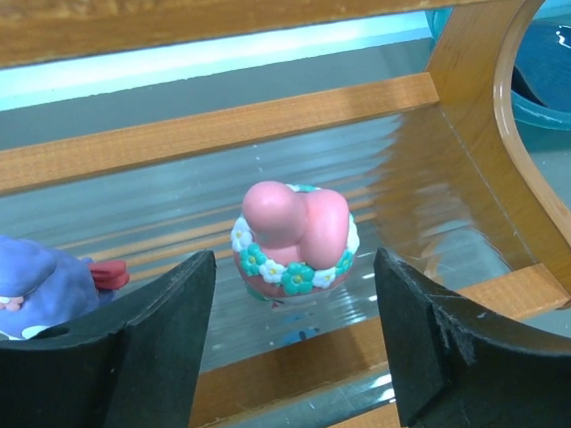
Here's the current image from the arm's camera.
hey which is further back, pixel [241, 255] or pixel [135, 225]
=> Pixel [135, 225]
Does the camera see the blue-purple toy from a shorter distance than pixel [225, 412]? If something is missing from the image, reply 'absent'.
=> Yes
